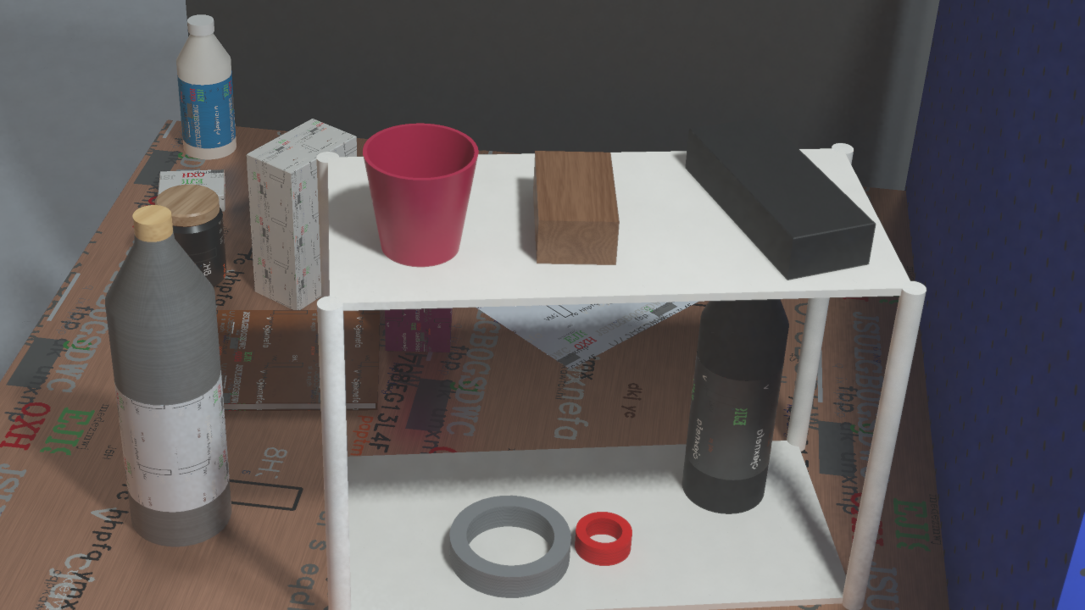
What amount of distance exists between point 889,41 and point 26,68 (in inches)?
97.63

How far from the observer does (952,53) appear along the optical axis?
180.6 cm

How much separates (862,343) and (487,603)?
21.92 inches

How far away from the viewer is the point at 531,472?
5.258 feet

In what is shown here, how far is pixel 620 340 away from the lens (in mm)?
1794

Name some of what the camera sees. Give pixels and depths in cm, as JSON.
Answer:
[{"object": "block", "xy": [575, 208], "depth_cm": 130.4}, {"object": "bottle", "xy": [734, 403], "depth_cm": 149.5}]

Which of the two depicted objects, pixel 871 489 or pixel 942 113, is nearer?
pixel 871 489

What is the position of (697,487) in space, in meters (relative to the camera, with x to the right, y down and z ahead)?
(0.139, 0.164, 1.563)

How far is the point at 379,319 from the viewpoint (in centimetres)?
179.0

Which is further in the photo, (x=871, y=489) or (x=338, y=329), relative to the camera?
(x=871, y=489)

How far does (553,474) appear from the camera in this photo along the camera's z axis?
5.255ft

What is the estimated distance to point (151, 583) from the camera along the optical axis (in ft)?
4.83

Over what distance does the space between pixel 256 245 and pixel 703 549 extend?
58.8 cm

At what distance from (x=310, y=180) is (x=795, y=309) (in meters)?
0.53

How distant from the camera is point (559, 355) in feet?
5.80

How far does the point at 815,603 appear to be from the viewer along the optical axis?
4.864 ft

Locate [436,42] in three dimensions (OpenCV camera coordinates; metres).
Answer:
(-0.135, -0.332, 2.196)

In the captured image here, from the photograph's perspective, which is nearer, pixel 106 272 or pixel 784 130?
pixel 106 272
